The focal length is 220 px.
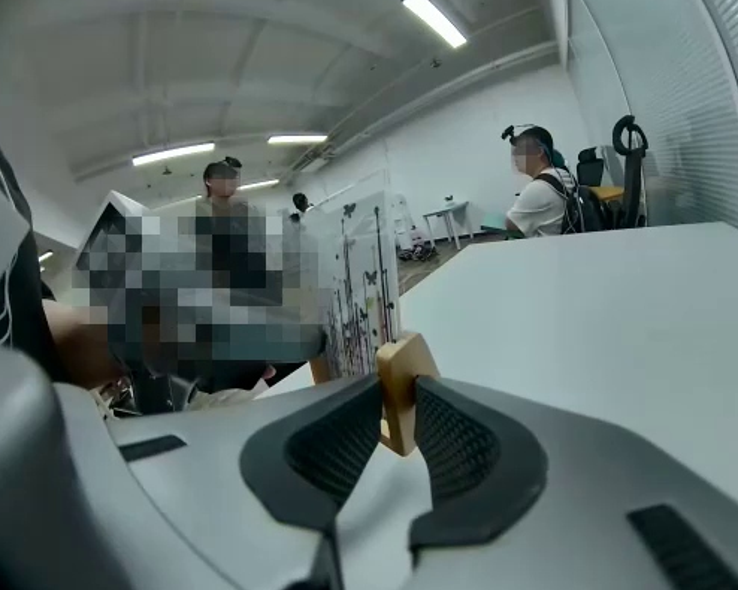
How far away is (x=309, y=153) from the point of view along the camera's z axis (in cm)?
512.7

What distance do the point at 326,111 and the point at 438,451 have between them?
570.1cm

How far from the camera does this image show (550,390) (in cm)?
21.3

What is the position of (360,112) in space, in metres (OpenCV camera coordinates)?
(-0.291, -3.844, 3.936)

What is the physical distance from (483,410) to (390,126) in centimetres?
558.7

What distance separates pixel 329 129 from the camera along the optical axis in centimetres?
459.7

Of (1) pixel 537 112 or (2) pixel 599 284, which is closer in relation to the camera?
(2) pixel 599 284

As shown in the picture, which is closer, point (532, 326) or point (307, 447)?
point (307, 447)

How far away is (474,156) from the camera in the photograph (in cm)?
336.3

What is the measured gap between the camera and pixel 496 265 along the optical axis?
0.621 metres

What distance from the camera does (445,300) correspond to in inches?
21.36

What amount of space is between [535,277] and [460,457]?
54.7 cm

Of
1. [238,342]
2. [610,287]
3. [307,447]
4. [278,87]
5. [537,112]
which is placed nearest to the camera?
[307,447]

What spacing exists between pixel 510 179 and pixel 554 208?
3.252 meters

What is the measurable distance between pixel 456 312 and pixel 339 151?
599.3cm

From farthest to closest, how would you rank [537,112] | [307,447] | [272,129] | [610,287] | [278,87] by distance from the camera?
[272,129] → [278,87] → [537,112] → [610,287] → [307,447]

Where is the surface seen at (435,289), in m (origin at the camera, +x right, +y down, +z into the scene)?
(0.189, -0.015, 0.626)

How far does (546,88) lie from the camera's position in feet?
6.615

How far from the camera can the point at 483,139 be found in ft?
10.224

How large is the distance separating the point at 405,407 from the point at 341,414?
1.66 inches

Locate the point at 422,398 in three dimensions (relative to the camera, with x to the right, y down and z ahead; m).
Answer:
(0.024, 0.049, 0.100)

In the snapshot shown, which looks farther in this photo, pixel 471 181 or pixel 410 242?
pixel 410 242

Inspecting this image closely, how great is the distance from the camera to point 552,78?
1.863 metres
